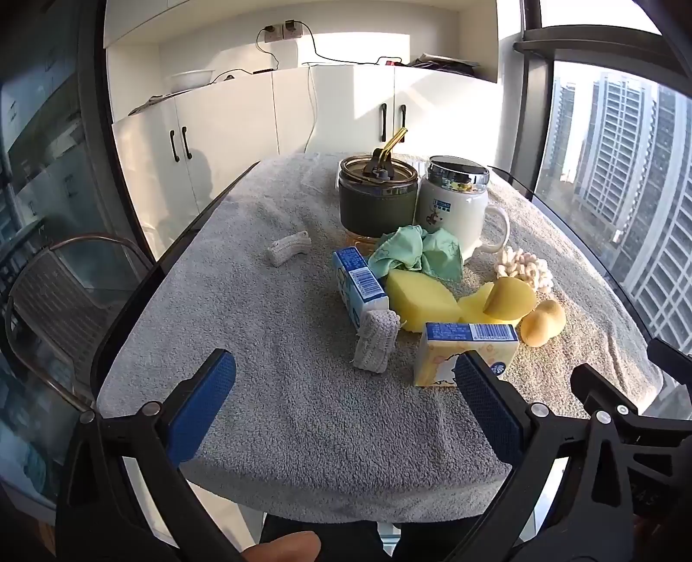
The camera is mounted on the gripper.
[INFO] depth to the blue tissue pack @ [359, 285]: 21.4 cm
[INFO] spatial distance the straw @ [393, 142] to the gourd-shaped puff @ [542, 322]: 23.7 cm
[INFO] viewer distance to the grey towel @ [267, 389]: 19.8 cm
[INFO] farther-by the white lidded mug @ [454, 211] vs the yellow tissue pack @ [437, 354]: 9.4 cm
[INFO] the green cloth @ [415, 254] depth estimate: 24.8 cm
